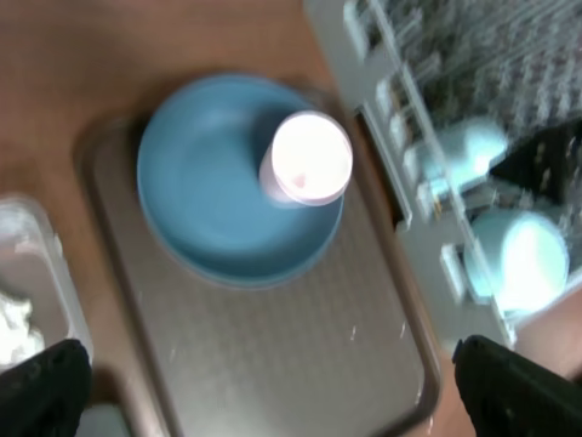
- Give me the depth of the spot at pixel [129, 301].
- 35.8cm.
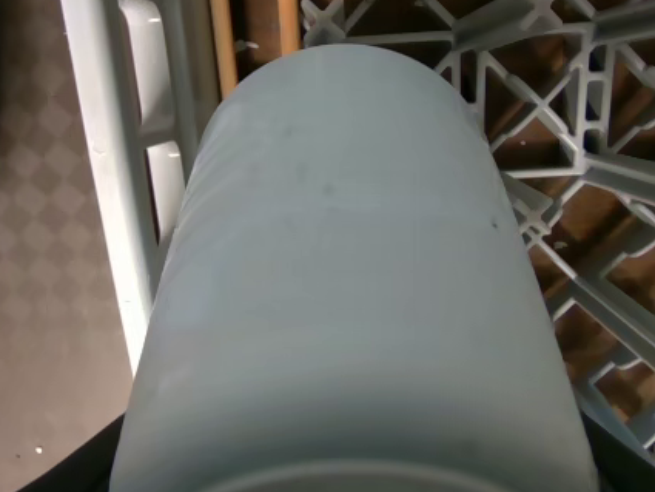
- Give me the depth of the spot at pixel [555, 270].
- 23.0cm.
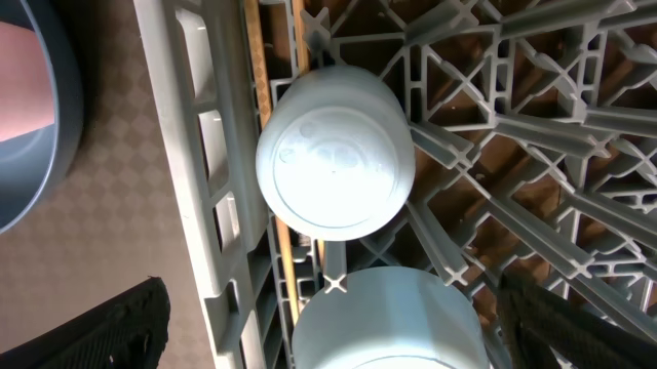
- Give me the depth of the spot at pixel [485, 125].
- 20.3cm.
